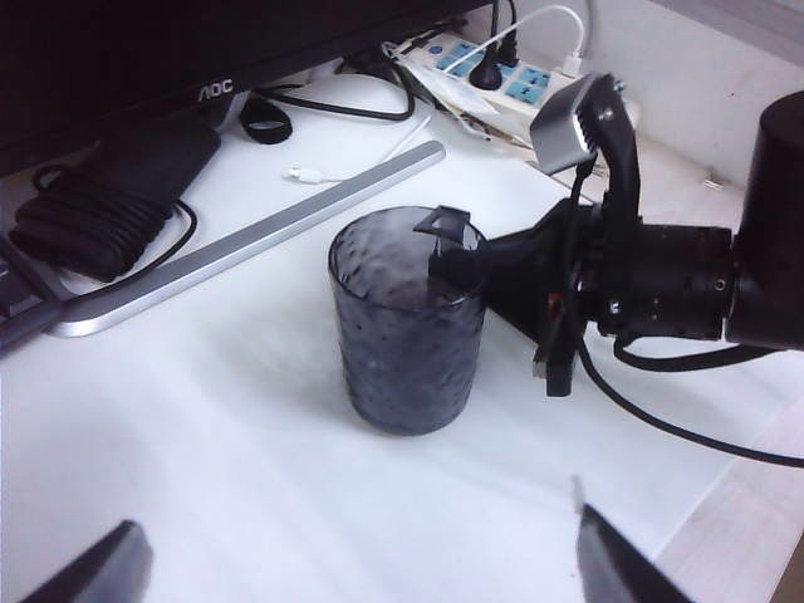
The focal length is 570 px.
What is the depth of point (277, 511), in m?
0.280
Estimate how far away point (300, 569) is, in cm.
26.4
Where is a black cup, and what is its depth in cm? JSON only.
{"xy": [408, 266], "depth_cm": 27.9}
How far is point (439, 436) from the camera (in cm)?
31.6
